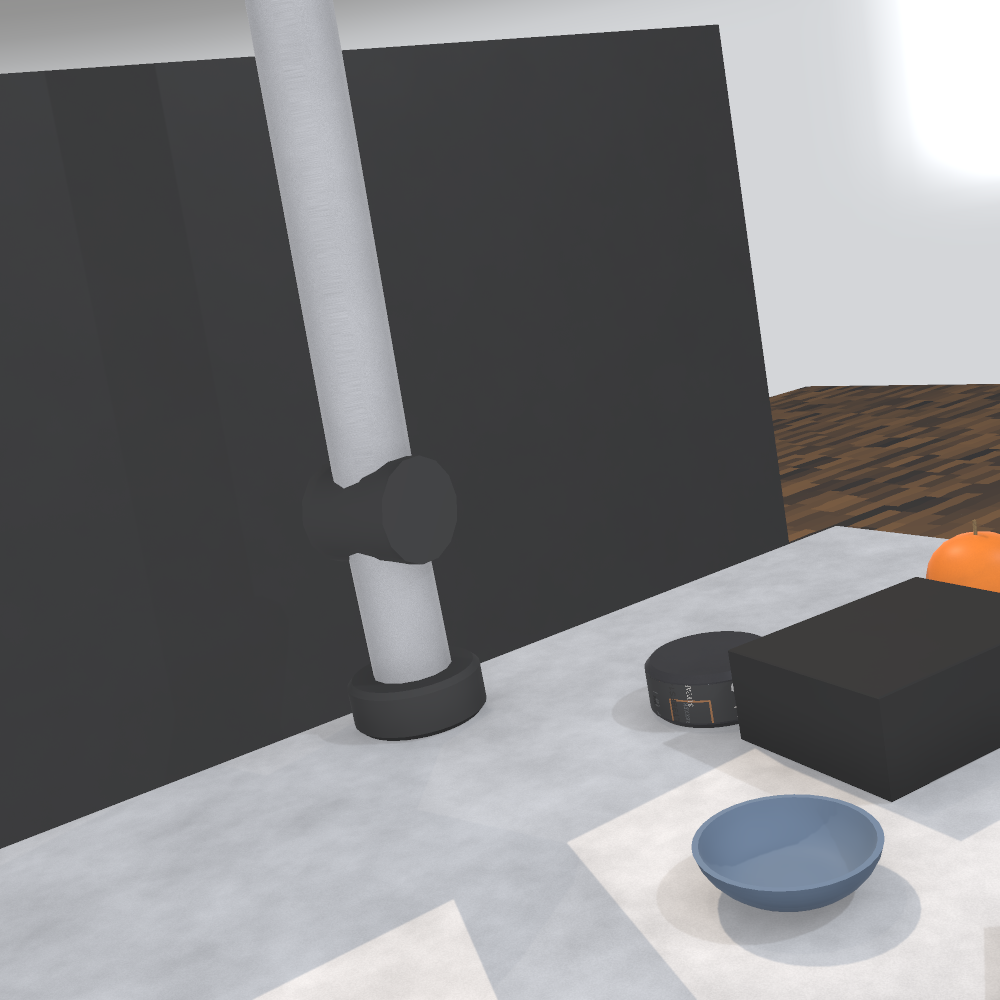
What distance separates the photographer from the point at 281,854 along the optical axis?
65.4cm

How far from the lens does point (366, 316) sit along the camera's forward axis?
2.466 ft

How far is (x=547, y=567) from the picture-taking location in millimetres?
1032

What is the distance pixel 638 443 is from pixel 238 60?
476 mm

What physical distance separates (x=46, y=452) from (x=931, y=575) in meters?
0.614

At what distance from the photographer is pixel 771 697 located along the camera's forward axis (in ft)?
2.145

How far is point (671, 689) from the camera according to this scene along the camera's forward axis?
0.718 metres

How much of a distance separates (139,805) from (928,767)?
48.8cm

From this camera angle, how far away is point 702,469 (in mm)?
1120

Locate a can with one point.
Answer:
(695, 679)

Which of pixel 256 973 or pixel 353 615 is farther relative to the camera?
pixel 353 615

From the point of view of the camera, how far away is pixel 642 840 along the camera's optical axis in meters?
0.596

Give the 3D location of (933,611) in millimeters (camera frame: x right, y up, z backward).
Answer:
(254, -65, -679)

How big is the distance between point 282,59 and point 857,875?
1.863ft

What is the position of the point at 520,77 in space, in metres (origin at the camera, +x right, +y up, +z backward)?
(0.017, 0.357, -0.980)

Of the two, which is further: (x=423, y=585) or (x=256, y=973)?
(x=423, y=585)

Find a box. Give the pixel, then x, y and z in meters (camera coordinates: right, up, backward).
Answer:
(878, 686), at (0.193, -0.095, -0.590)

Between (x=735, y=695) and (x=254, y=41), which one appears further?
(x=254, y=41)

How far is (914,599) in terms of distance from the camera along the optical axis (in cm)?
70.5
